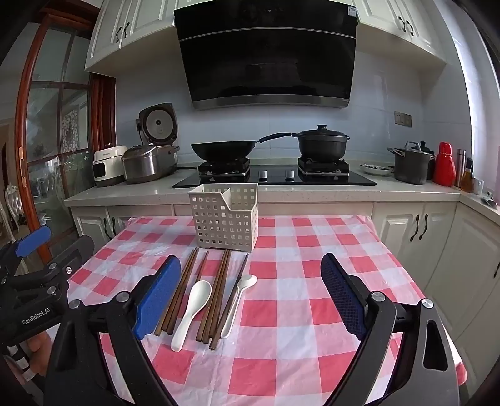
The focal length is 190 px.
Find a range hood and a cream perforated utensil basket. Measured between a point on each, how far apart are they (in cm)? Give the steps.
Range hood: at (245, 51), depth ≈ 74.2 cm
Cream perforated utensil basket: at (224, 209), depth ≈ 42.4 cm
Offset in the image plane ≈ 79.0 cm
Depth offset = 74.2 - 42.4 = 31.8 cm
Total distance = √(offset in the image plane² + depth offset²) = √(79.0² + 31.8²) = 85.2 cm
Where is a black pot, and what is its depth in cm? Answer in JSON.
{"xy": [322, 144], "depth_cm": 74.9}
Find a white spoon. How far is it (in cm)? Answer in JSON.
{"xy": [200, 292], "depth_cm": 31.2}
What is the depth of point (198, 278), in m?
0.362
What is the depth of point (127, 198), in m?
0.671
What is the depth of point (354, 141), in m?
1.078
